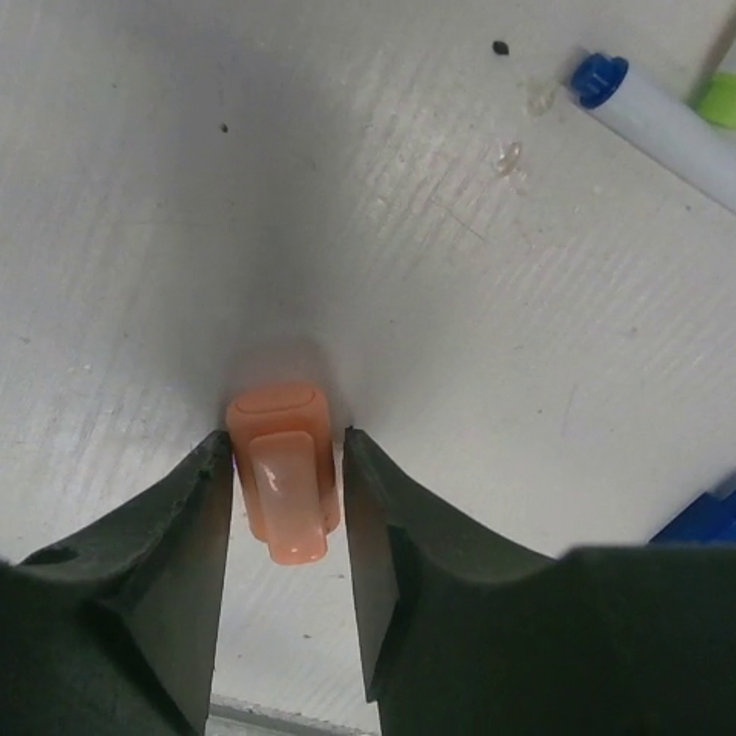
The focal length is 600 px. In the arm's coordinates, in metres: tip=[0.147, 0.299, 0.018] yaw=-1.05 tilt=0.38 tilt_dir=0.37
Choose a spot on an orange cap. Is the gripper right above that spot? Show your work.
Orange cap: at (279, 425)
Going straight down, the gripper lands at: (287, 442)
Offset right in the image ≈ -0.002 m
Offset up in the image ≈ 0.010 m
Image right, in the arm's axes = (cos(yaw), sin(yaw)) = (cos(-1.05), sin(-1.05)) = (0.498, -0.867)
Image up, in the arm's axes = (-sin(yaw), cos(yaw)) = (0.867, 0.498)
Move = offset right * image right + offset up * image up = -0.002 * (0.498, -0.867) + 0.010 * (0.867, 0.498) = (0.008, 0.007) m
Goal = tip + move = (0.147, 0.299) + (0.008, 0.007) = (0.155, 0.306) m
Length of the move = sqrt(0.008^2 + 0.007^2) = 0.011 m
Lined up (within 0.02 m)? 0.011 < 0.02, so yes
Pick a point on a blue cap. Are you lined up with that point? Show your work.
Blue cap: at (600, 75)
Going straight down, the gripper lands at: (287, 442)
Offset right in the image ≈ 0.057 m
Offset up in the image ≈ 0.083 m
Image right, in the arm's axes = (cos(yaw), sin(yaw)) = (cos(-1.05), sin(-1.05)) = (0.498, -0.867)
Image up, in the arm's axes = (-sin(yaw), cos(yaw)) = (0.867, 0.498)
Move = offset right * image right + offset up * image up = 0.057 * (0.498, -0.867) + 0.083 * (0.867, 0.498) = (0.100, -0.008) m
Goal = tip + move = (0.147, 0.299) + (0.100, -0.008) = (0.247, 0.291) m
Length of the move = sqrt(0.100^2 + (-0.008)^2) = 0.100 m
Lined up (within 0.02 m)? 0.100 >= 0.02, so no
